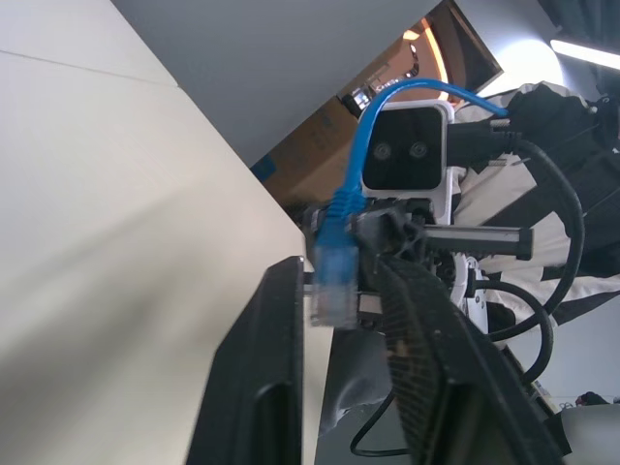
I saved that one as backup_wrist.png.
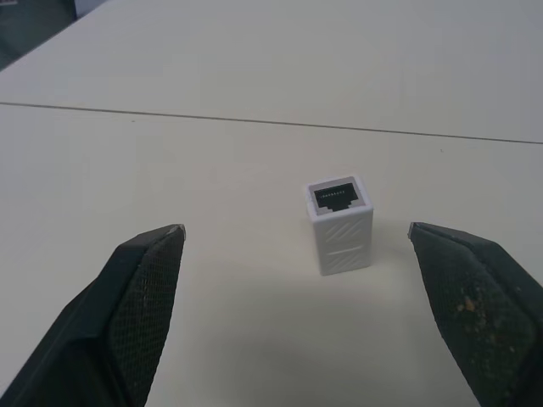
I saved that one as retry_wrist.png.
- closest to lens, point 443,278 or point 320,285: point 443,278
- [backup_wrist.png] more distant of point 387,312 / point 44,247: point 44,247
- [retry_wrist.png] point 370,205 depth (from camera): 11.8 cm
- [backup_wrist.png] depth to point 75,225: 24.0 cm
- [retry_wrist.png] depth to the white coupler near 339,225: 12.1 cm
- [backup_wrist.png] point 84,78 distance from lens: 35.4 cm
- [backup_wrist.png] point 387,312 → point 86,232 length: 22.6 cm
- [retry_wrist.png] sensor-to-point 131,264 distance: 6.9 cm
